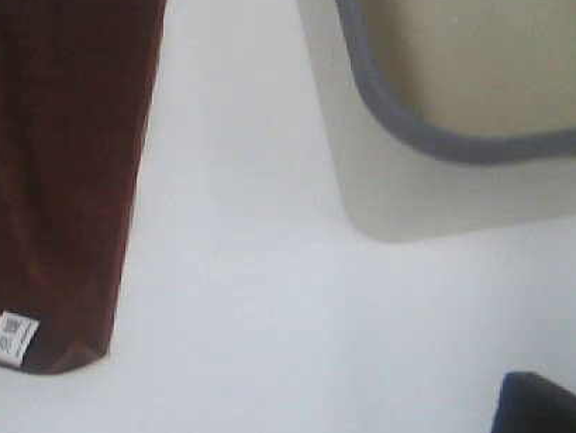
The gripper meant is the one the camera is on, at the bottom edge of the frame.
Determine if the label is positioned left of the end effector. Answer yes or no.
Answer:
yes
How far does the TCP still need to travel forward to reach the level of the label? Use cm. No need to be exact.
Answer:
31 centimeters
